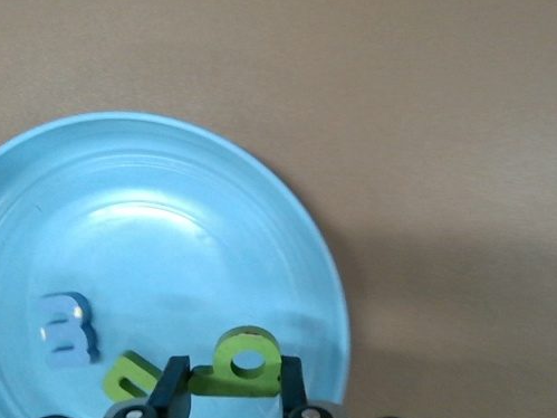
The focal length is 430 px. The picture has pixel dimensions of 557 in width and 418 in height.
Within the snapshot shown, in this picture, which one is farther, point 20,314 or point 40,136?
point 20,314

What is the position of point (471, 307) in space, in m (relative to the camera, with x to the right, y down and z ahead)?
(0.092, 0.047, 0.207)

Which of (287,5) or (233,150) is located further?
(287,5)

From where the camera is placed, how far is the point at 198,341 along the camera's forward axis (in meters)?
0.207

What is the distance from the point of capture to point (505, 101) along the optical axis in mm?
204

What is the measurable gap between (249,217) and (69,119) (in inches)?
3.48

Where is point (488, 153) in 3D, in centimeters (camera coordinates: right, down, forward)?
(9.7, -2.5, 20.5)

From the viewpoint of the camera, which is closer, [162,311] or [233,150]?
[233,150]

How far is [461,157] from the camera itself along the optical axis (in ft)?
0.673

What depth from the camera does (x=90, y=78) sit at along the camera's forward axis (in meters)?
0.208

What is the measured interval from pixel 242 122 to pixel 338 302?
0.094 m

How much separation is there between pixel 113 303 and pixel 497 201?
0.623ft

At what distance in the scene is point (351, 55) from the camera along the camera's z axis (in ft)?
0.673

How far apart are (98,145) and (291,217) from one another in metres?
0.094

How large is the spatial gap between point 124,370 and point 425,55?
0.669 ft

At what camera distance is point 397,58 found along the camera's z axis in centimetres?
20.5

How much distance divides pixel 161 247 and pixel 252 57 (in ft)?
0.327

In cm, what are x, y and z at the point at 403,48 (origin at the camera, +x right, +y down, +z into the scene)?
(5.7, -7.3, 20.4)

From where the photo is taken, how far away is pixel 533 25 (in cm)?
20.3

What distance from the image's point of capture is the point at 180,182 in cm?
20.2

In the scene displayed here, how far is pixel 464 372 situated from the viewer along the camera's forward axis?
0.209 metres
